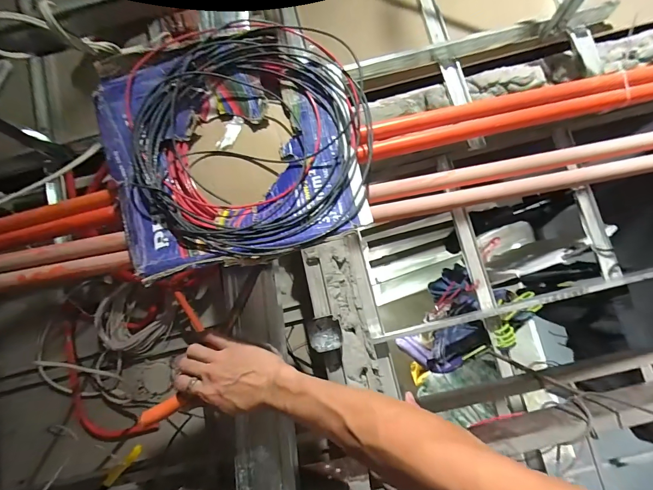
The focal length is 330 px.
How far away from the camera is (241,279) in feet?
1.581

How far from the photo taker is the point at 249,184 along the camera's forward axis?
460 millimetres

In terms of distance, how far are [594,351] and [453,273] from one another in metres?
0.584

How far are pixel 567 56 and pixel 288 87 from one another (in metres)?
1.032

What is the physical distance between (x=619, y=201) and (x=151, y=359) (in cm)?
207.2

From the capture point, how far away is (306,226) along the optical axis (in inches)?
16.39

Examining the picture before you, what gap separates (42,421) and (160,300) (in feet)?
2.092

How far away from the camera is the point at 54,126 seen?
1.227 meters

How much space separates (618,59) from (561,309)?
2.943ft

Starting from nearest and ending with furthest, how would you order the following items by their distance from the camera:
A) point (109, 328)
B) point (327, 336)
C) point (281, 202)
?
point (281, 202), point (327, 336), point (109, 328)

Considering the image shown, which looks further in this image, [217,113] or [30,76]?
[30,76]

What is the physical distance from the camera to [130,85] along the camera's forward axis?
0.468 metres

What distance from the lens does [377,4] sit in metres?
1.062

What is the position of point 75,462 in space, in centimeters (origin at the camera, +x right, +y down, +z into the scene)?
(-89.2, 77.3, 118.0)

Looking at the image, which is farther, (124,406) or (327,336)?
(124,406)

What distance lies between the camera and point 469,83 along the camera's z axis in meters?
1.065

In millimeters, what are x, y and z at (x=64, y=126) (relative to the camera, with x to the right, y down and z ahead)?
(-991, -447, 1256)

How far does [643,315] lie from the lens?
5.314 ft

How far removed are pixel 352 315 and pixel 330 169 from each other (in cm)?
65.8

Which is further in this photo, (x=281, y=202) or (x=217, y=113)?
(x=217, y=113)

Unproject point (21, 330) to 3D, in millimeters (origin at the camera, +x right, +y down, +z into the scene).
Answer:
(-1071, 302, 1165)

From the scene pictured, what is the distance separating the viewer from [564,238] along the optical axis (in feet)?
5.740

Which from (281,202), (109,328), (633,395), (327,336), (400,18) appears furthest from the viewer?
(109,328)
